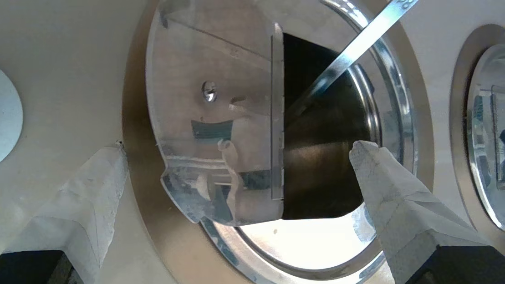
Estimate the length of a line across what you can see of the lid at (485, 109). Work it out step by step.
Actual size ≈ 20.2 cm
Edge pixels: (485, 51), (485, 210)
Size in pixels = 210 - 51 = 159 px
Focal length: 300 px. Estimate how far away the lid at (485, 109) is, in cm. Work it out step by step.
Depth = focal length × actual size / size in pixels = 300 × 20.2 / 159 = 38.1 cm
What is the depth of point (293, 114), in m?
0.22
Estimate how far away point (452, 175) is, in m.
0.33
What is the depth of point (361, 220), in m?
0.25
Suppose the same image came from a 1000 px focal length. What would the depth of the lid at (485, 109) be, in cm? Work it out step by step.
Depth = focal length × actual size / size in pixels = 1000 × 20.2 / 159 = 127.0 cm
